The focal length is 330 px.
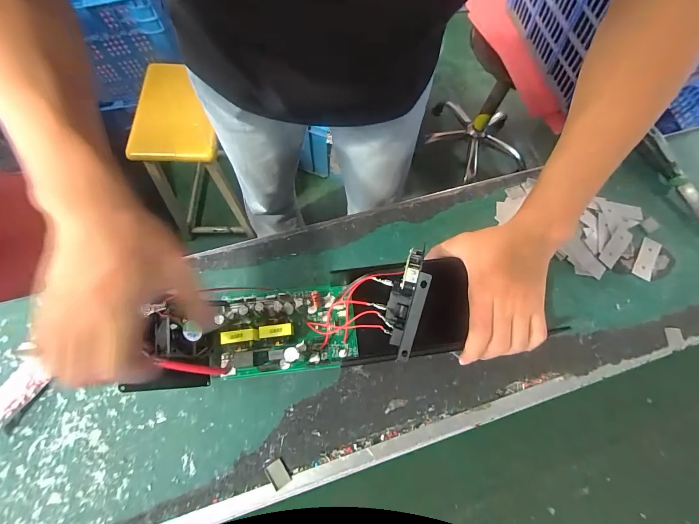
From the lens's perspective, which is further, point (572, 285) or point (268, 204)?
point (268, 204)

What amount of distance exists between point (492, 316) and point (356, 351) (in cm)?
15.1

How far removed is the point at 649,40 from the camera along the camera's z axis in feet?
0.810

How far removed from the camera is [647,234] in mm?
459

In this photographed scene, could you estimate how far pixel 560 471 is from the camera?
0.349 meters

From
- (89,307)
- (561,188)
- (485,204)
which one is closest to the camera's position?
(89,307)

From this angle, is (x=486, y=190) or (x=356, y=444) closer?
(x=356, y=444)

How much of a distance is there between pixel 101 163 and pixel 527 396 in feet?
1.542

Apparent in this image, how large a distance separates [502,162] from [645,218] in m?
0.927

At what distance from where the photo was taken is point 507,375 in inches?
15.04

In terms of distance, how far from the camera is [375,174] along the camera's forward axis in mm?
589

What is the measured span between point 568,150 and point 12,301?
2.050 feet

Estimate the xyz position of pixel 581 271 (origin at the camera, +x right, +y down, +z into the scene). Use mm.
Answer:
(308, 13, 432)

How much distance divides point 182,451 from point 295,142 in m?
0.523

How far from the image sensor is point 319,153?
1.197 meters

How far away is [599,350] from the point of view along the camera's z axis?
39.2 centimetres

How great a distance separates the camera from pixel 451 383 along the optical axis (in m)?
0.372

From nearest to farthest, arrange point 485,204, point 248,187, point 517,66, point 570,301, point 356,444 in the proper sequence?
point 356,444, point 570,301, point 485,204, point 248,187, point 517,66

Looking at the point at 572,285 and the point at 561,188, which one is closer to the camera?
the point at 561,188

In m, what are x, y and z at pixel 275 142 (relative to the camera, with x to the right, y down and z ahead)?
(-0.132, -0.214, 0.582)

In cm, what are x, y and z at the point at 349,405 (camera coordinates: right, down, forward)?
(0.0, 15.9, 36.0)

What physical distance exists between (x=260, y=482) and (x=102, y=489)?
0.154 m

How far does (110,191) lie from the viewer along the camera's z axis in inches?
9.52
